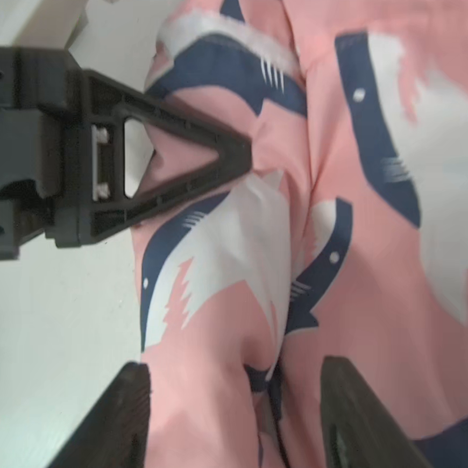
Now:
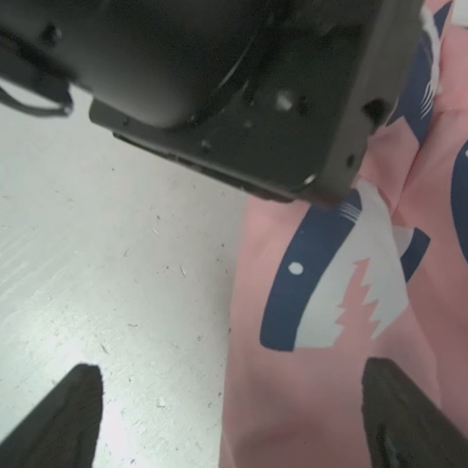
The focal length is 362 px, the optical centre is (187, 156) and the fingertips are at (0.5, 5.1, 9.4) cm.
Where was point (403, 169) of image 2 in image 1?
[299, 146]
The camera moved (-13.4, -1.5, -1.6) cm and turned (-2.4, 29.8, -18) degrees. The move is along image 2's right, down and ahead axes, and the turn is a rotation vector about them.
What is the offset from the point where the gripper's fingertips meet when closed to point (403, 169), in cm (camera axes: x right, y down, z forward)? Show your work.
Same point in image 1: (299, 146)
Lens distortion: small
Without the rotation = (299, 146) rotated by (2.4, -29.8, 18) degrees = (109, 136)
Disparity in x = 109 - 403 = -294 px
Pixels from centre = 109 - 187 = -78 px
Depth = (focal length · move right - pixels from centre · move ahead) / disparity = (362 · (-13.4) - (-78) · (-1.6)) / (-294) = (-4850.8 - 124.8) / (-294) = -4975.6 / (-294) = 16.9 cm
Right of the camera = (x - centre x) · depth / focal length = (403 - 187) · 16.9 / 362 = 10.1 cm
Down from the camera = (y - centre y) · depth / focal length = (169 - 156) · 16.9 / 362 = 0.6 cm
From the fingertips = (right, down, depth) - fingertips = (10.1, 0.6, 16.9) - (0.5, 5.1, 9.4) = (9.6, -4.5, 7.5) cm
Between the fingers? no
